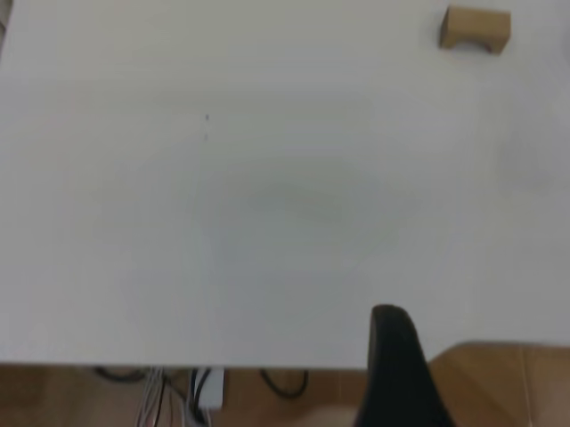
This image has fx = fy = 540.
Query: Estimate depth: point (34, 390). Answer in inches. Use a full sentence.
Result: Looking through the camera, point (34, 390) is about 46.1 in away.
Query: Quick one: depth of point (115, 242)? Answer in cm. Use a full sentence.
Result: Relative to the camera, point (115, 242) sits at a depth of 48.8 cm.
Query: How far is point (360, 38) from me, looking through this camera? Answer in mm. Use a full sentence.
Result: In this image, the depth of point (360, 38) is roughly 565 mm.
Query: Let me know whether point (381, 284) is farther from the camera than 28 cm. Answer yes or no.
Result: yes
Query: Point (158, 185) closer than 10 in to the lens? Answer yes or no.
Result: no
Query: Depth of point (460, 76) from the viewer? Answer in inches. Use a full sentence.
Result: The distance from the camera to point (460, 76) is 21.5 in.
